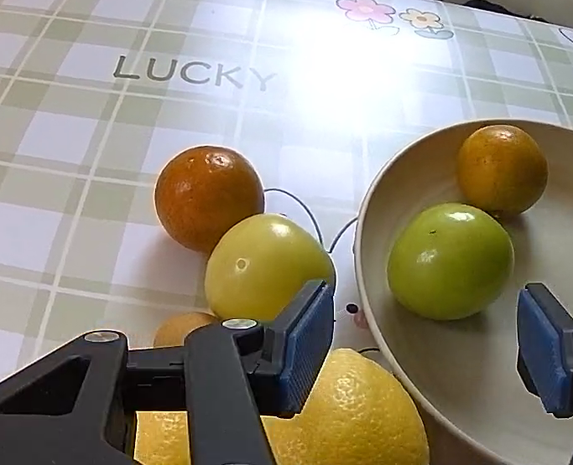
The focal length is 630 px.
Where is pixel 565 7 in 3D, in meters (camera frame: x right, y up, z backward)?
(0.571, 0.465, -1.153)

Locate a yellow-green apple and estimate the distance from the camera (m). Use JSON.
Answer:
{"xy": [268, 266], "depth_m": 0.209}

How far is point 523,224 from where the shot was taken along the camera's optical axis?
0.28 metres

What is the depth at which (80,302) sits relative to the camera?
0.775 ft

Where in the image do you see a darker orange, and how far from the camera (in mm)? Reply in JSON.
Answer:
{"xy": [209, 198], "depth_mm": 231}

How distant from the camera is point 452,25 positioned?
400 mm

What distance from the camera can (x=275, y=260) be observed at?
21.0 centimetres

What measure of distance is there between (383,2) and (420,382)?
0.28 metres

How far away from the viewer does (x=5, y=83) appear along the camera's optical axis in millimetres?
305

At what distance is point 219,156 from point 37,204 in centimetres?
9.0

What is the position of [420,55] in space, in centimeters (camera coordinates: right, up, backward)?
(8.1, 10.8, -36.8)

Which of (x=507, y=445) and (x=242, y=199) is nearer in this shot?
(x=507, y=445)

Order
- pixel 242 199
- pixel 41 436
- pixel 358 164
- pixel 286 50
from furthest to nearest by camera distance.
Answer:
pixel 286 50
pixel 358 164
pixel 242 199
pixel 41 436

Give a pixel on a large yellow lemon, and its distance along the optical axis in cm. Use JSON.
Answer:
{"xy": [351, 421], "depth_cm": 16.6}

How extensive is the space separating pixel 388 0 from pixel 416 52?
0.07 m

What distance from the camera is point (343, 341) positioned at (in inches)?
9.41

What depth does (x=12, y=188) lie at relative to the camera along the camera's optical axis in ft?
0.87

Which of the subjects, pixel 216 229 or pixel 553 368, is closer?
pixel 553 368

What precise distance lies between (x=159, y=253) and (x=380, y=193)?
0.09 meters

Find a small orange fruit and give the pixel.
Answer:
(184,326)

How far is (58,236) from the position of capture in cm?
25.3
